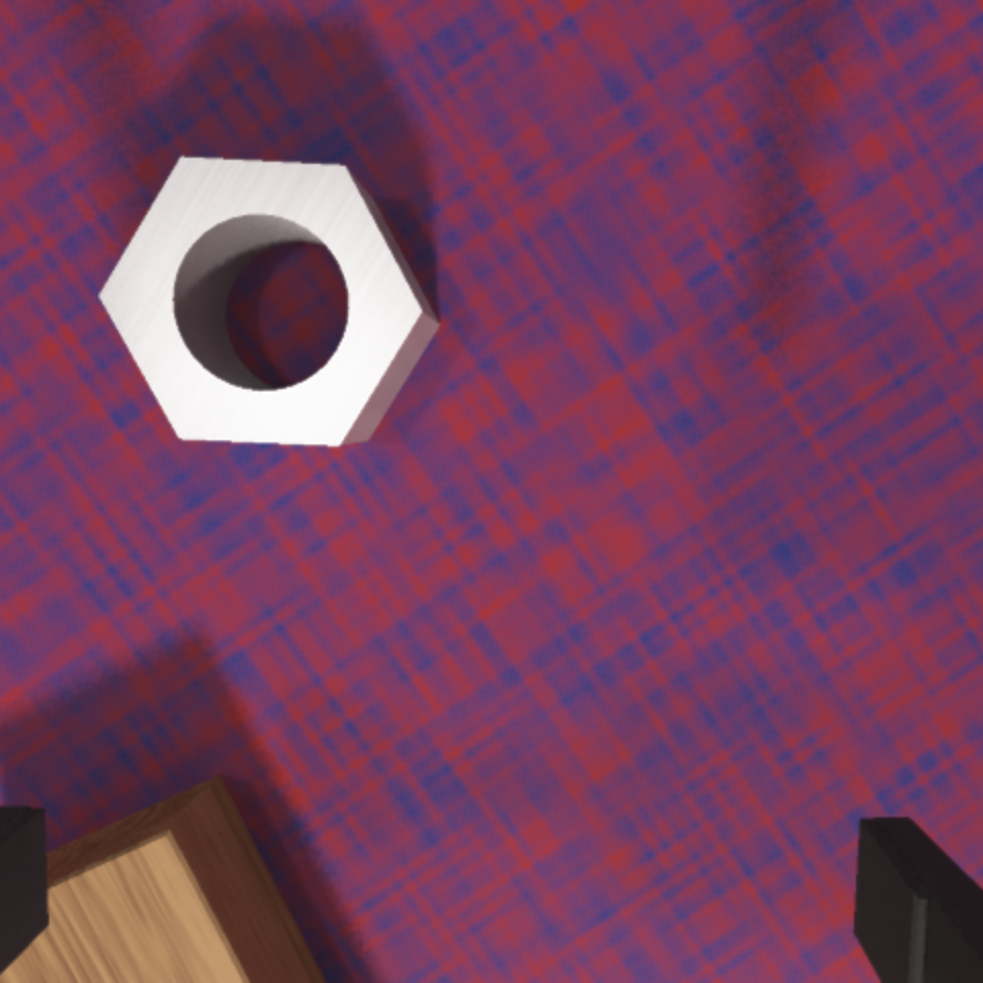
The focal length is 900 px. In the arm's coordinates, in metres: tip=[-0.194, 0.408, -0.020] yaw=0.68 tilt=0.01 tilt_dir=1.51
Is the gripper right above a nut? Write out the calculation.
Nut: pixel (201, 273)
Where the gripper would land: (491, 705)
Gap right in the picture: about -0.042 m
Gap up in the picture: about 0.069 m
Picture right, in the arm's axes = (cos(yaw), sin(yaw)) = (cos(0.68), sin(0.68)) = (0.778, 0.629)
Picture up, in the arm's axes = (-sin(yaw), cos(yaw)) = (-0.629, 0.778)
Move = gap right * picture right + gap up * picture up = -0.042 * (0.778, 0.629) + 0.069 * (-0.629, 0.778) = (-0.076, 0.027) m
Goal = tip + move = (-0.194, 0.408) + (-0.076, 0.027) = (-0.270, 0.435) m
Distance to move = sqrt((-0.076)^2 + 0.027^2) = 0.081 m
Lined up (within 0.02 m)? 0.081 >= 0.02, so no
